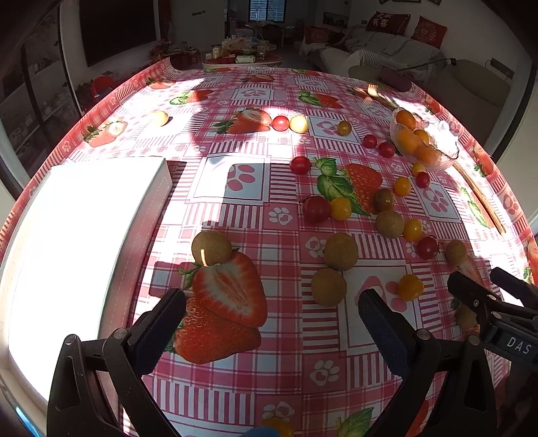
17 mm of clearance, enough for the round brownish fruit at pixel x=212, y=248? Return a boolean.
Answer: false
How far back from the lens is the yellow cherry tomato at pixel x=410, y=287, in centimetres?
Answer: 12.3 cm
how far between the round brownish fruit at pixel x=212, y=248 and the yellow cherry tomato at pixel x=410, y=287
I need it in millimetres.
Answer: 147 mm
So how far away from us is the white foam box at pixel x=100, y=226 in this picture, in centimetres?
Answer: 11.6 cm
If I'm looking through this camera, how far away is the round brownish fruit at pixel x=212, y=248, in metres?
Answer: 0.140 m
